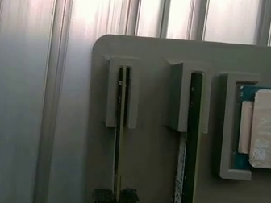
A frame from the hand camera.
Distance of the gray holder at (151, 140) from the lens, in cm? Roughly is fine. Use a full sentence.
Seen from the camera, the gray holder at (151, 140) lies at a depth of 18 cm.
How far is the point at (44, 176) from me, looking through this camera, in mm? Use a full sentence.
The camera sees the point at (44, 176) at a depth of 183 mm.
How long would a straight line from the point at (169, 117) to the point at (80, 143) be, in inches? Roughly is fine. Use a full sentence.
The real-world distance between the point at (169, 117) and the point at (80, 143) is approximately 2 in.
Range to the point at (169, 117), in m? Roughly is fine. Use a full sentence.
The depth of the point at (169, 117) is 0.18 m.
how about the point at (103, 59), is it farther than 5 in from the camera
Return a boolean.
true
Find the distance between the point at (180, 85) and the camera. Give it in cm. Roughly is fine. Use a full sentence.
The point at (180, 85) lies at roughly 16 cm from the camera.
